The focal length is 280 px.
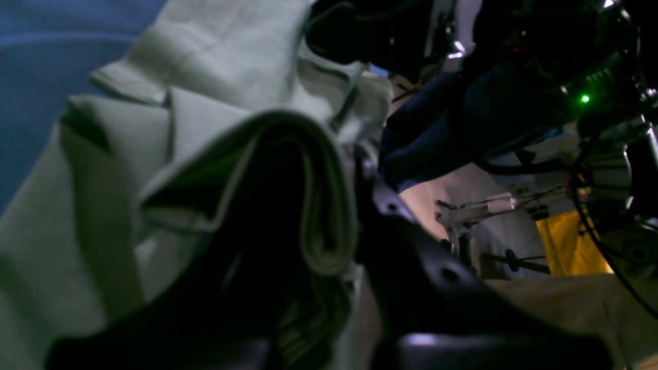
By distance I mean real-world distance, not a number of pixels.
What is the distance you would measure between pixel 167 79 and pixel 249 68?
0.167 ft

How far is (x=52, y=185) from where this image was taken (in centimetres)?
10.1

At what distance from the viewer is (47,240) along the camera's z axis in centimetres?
9.6

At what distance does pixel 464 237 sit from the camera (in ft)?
6.71

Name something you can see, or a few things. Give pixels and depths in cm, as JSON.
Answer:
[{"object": "T-shirt", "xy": [232, 67], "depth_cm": 17.0}]

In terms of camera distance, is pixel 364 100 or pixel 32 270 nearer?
pixel 32 270

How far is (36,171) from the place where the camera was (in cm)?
10.6

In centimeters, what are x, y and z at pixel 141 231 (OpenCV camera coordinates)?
(-7.5, 1.7, 10.8)

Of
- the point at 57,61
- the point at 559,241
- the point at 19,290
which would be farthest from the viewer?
the point at 559,241

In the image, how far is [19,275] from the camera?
90 mm

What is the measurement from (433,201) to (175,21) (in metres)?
2.02

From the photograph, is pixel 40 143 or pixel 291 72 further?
pixel 291 72

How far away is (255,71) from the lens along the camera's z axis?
0.18m

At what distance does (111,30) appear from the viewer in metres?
0.15

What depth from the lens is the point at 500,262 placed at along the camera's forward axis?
246.2cm

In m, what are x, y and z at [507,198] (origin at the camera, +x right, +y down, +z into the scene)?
(1.090, 0.064, 1.752)

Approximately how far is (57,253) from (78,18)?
11.9 centimetres

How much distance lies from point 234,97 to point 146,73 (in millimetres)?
44
